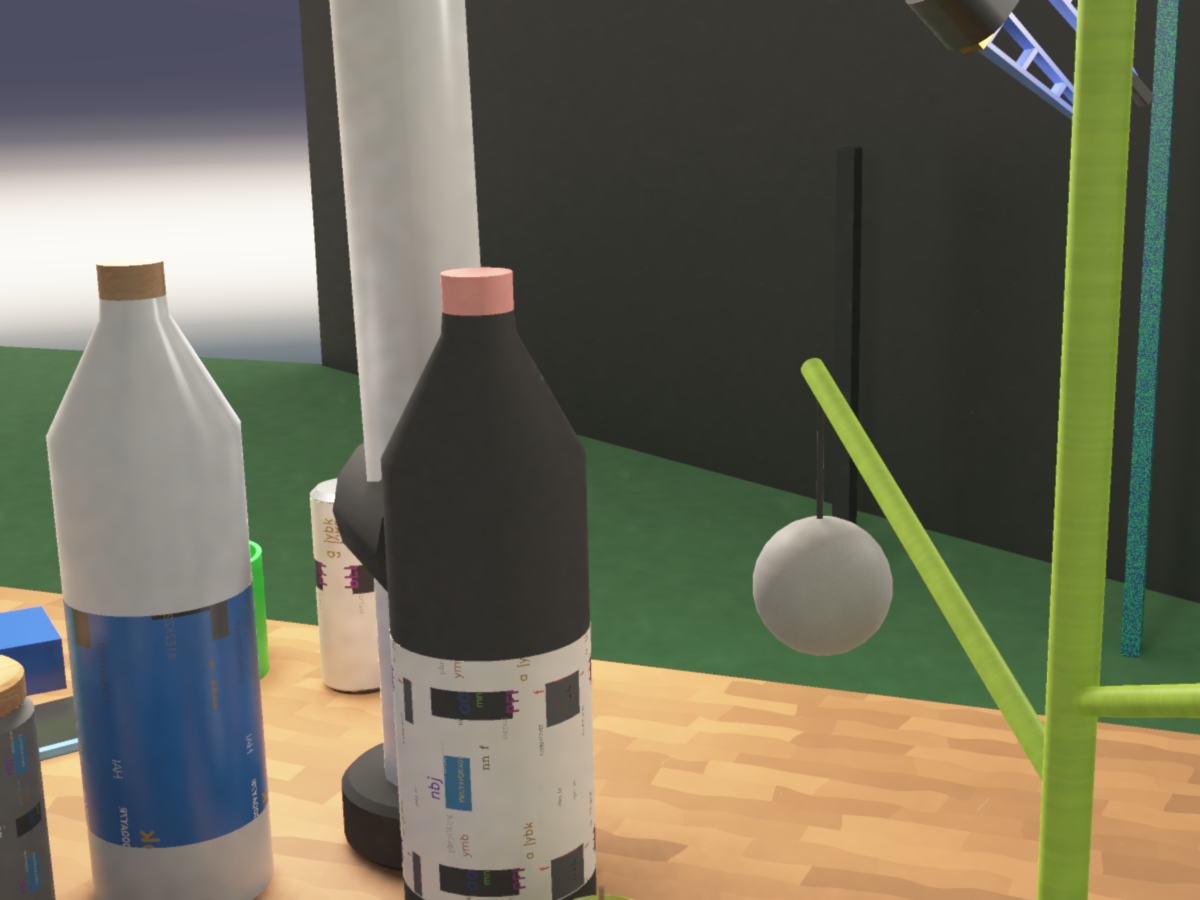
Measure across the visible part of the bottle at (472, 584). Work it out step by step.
Physical size ≈ 8.5 cm
Edge pixels: (388, 587), (588, 582)
Apparent size = √((588 - 388)² + (587 - 582)²) = 200 px
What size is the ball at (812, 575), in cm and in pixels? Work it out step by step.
Physical size ≈ 4.7 cm
Edge pixels: (773, 536), (871, 634)
Apparent size = √((871 - 773)² + (634 - 536)²) = 139 px
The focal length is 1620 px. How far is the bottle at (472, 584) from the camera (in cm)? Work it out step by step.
Distance = focal length · physical size / apparent size = 1620 · 8.5 / 200 = 68.8 cm
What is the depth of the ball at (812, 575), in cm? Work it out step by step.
Distance = focal length · physical size / apparent size = 1620 · 4.7 / 139 = 54.8 cm
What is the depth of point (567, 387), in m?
4.78
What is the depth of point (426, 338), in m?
0.77
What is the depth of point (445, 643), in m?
0.67
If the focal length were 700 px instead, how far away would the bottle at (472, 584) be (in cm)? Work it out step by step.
Distance = focal length · physical size / apparent size = 700 · 8.5 / 200 = 29.8 cm
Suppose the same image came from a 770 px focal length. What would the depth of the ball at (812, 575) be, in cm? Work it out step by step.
Distance = focal length · physical size / apparent size = 770 · 4.7 / 139 = 26.0 cm
